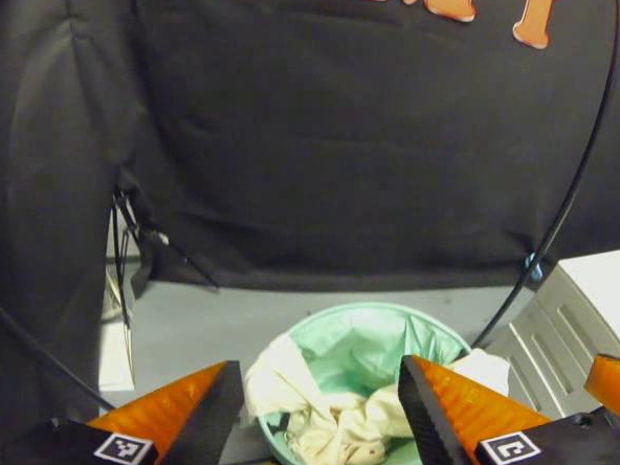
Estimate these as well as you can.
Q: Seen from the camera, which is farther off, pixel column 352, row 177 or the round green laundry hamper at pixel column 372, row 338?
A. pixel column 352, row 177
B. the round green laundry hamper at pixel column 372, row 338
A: A. pixel column 352, row 177
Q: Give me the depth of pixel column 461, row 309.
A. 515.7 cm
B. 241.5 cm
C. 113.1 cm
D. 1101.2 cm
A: C. 113.1 cm
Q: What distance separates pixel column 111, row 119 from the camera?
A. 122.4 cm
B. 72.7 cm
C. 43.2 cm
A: B. 72.7 cm
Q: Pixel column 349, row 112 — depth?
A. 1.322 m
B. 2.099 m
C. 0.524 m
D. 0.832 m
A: D. 0.832 m
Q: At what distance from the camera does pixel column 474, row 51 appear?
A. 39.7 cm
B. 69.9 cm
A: B. 69.9 cm
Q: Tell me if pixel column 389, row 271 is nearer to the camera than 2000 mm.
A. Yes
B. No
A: A. Yes
